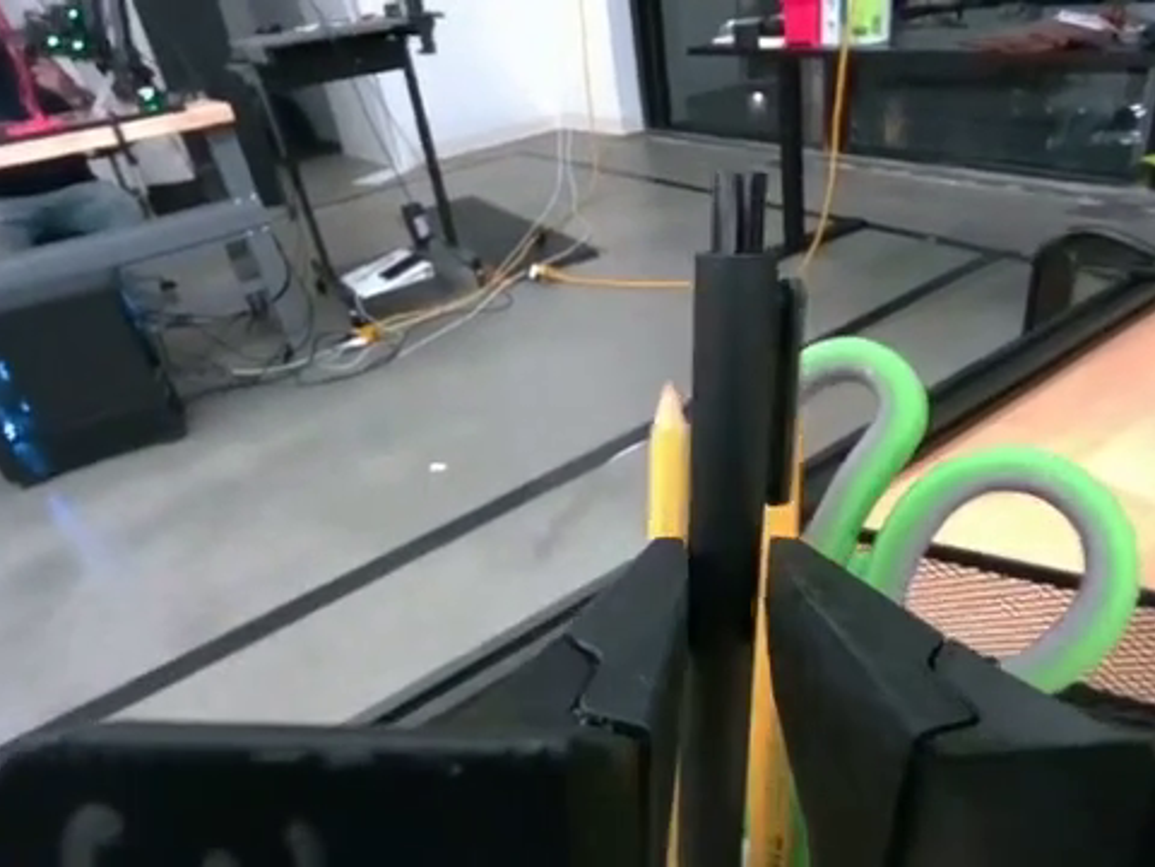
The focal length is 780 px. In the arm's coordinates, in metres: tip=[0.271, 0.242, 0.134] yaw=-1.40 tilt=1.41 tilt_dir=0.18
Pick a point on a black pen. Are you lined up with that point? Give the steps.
Black pen: at (727, 360)
Going straight down, the gripper lands at: (714, 577)
Offset right in the image ≈ 0.003 m
Offset up in the image ≈ 0.001 m
Image right, in the arm's axes = (cos(yaw), sin(yaw)) = (cos(-1.40), sin(-1.40)) = (0.170, -0.985)
Image up, in the arm's axes = (-sin(yaw), cos(yaw)) = (0.985, 0.170)
Move = offset right × image right + offset up × image up = 0.003 × (0.170, -0.985) + 0.001 × (0.985, 0.170) = (0.001, -0.003) m
Target = tip + move = (0.271, 0.242) + (0.001, -0.003) = (0.272, 0.239) m
Distance to move = √(0.001² + (-0.003)²) = 0.003 m
Lined up (within 0.02 m)? 0.003 < 0.02, so yes
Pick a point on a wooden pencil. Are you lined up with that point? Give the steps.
Wooden pencil: at (667, 458)
Going straight down, the gripper lands at: (714, 577)
Offset right in the image ≈ -0.005 m
Offset up in the image ≈ 0.007 m
Image right, in the arm's axes = (cos(yaw), sin(yaw)) = (cos(-1.40), sin(-1.40)) = (0.170, -0.985)
Image up, in the arm's axes = (-sin(yaw), cos(yaw)) = (0.985, 0.170)
Move = offset right × image right + offset up × image up = -0.005 × (0.170, -0.985) + 0.007 × (0.985, 0.170) = (0.006, 0.006) m
Target = tip + move = (0.271, 0.242) + (0.006, 0.006) = (0.277, 0.248) m
Distance to move = √(0.006² + 0.006²) = 0.008 m
Lined up (within 0.02 m)? 0.008 < 0.02, so yes
